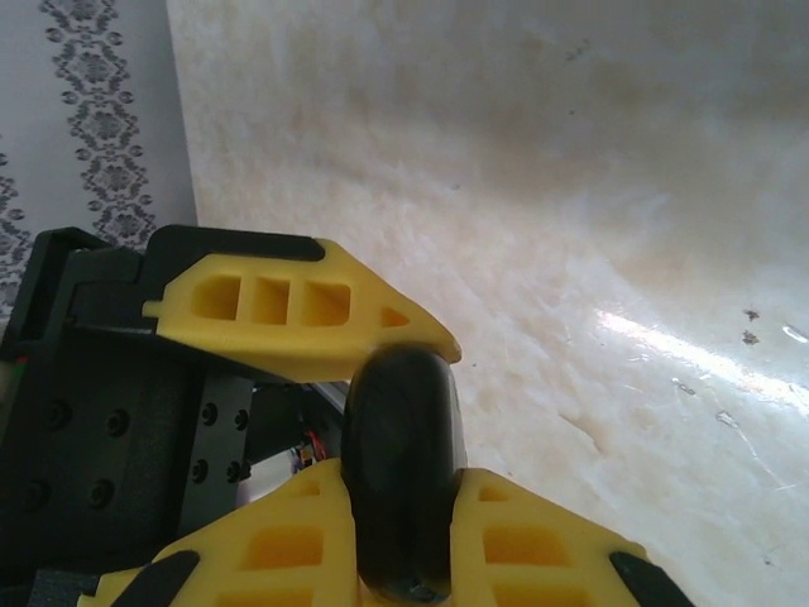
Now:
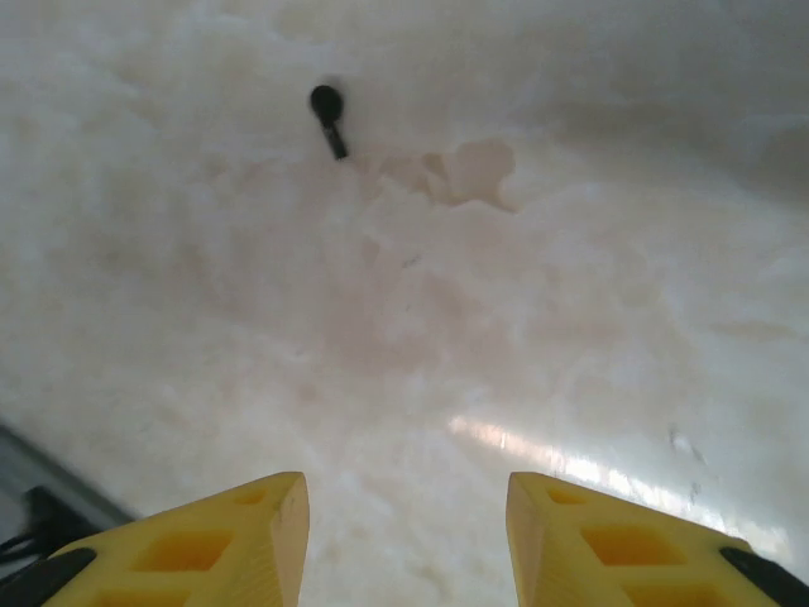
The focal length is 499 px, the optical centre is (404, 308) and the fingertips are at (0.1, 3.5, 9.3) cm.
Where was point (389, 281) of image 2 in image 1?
[552, 82]
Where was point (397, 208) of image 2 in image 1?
out of view
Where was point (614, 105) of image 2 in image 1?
out of view
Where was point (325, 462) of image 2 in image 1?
[479, 306]
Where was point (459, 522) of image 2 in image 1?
[621, 368]
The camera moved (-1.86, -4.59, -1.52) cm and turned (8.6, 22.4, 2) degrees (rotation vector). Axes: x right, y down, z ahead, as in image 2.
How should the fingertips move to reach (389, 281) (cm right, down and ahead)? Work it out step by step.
Match in image 1: (552, 82)
Lens distortion: small
With the camera's turn undone = (552, 82) rotated by (-8.6, -22.4, -2) degrees = (344, 172)
Disparity in y = 172 - 281 = -109 px
Pixels from centre = 172 - 308 = -136 px
Depth = (focal length × move down - pixels from centre × move ahead) / disparity = (499 × (-4.59) - (-136) × (-1.52)) / (-109) = (-2290.41 - 206.72) / (-109) = -2497.13 / (-109) = 22.9 cm
Right of the camera = (x - centre x) × depth / focal length = (389 - 404) × 22.9 / 499 = -0.7 cm
Down from the camera = (y - centre y) × depth / focal length = (281 - 308) × 22.9 / 499 = -1.2 cm
Offset = (right, down, depth) - fingertips = (-0.7, -1.2, 22.9) - (0.1, 3.5, 9.3) = (-0.8, -4.7, 13.6) cm
If I closed now, would that point be between the fingertips? no
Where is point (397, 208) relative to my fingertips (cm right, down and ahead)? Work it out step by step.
Match in image 1: out of view, so can't triangulate
Depth by eye ≈ 21.9 cm
Right of the camera = (x - centre x) × depth / focal length = (397 - 404) × 21.9 / 499 = -0.3 cm
Down from the camera = (y - centre y) × depth / focal length = (208 - 308) × 21.9 / 499 = -4.4 cm
Offset = (right, down, depth) - fingertips = (-0.3, -4.4, 21.9) - (0.1, 3.5, 9.3) = (-0.4, -7.9, 12.6) cm
If I closed now, would that point be between the fingertips? no
